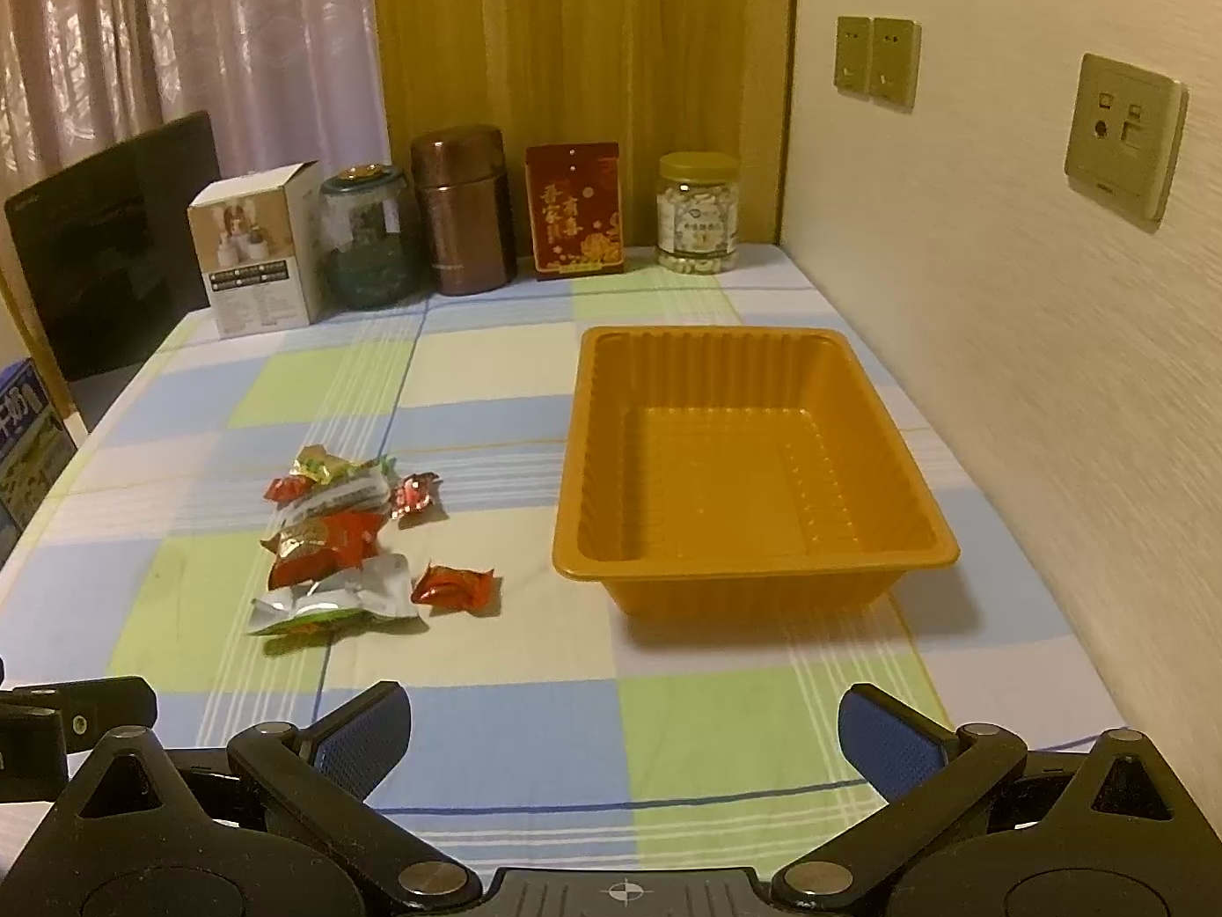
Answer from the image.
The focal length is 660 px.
Work out how far the brown canister is from the camera's viewpoint. Give it in centimeters. Roughly 62.8 cm
How far apart, point to point, are the white box at x=252, y=225 and the red box at x=574, y=194, in centimeters? Roughly 36.8 cm
teleop here, will the orange plastic tray fit between the pads at 16 cm open? Nope
Guess how far the white box at x=252, y=225 is from the lens. Give it in centimeters. Roughly 59.5 cm
